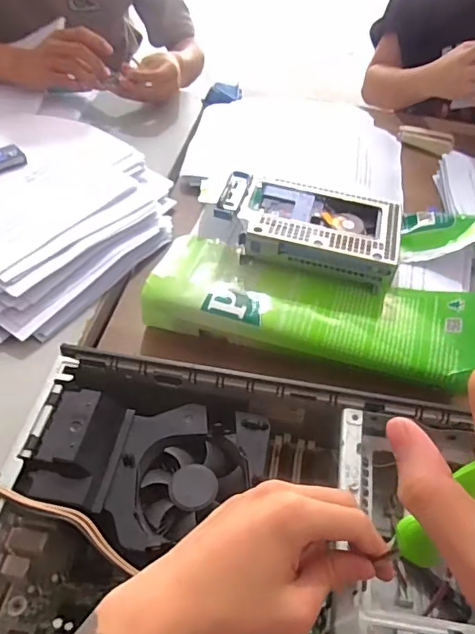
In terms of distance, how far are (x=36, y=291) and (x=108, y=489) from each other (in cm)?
25.4

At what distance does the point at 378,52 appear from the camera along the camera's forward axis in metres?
1.054

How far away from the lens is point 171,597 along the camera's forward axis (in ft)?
0.774

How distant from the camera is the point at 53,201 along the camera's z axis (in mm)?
599

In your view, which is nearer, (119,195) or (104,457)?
(104,457)

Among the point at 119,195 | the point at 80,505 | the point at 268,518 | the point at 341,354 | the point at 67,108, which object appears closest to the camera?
the point at 268,518

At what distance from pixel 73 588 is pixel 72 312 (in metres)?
0.278

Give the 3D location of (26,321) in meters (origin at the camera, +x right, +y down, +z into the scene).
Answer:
(-0.213, 0.005, 0.523)

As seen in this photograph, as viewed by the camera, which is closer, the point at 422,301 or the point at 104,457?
the point at 104,457

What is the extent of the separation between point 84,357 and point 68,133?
1.343ft

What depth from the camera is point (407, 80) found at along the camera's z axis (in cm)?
91.3

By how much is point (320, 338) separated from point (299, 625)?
28.2 cm

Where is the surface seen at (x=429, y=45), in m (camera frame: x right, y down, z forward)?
(0.378, -0.532, 0.995)

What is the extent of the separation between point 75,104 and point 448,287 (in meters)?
0.681

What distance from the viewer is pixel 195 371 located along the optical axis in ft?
1.308

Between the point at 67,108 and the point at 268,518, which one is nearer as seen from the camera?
the point at 268,518

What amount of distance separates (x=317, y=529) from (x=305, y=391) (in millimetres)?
147

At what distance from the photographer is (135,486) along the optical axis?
36.0 cm

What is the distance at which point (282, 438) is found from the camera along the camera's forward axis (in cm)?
43.8

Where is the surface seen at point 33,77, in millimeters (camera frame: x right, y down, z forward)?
(-325, -383, 846)

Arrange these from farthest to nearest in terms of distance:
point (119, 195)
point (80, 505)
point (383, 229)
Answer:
point (119, 195) → point (383, 229) → point (80, 505)

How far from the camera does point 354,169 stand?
0.776 m

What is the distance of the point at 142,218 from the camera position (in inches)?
24.28
